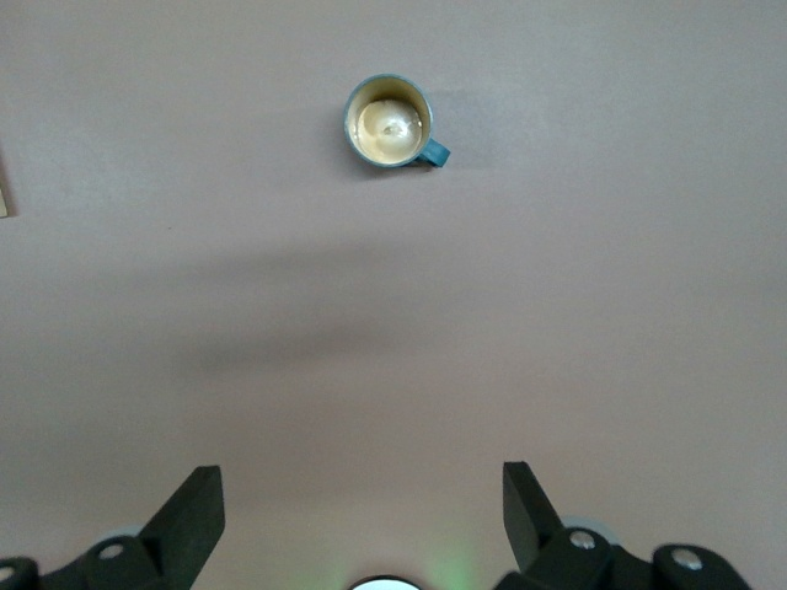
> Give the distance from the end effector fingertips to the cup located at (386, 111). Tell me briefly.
That's about 0.444 m.
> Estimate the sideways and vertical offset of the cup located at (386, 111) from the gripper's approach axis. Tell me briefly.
Move 0.004 m right and 0.221 m up.
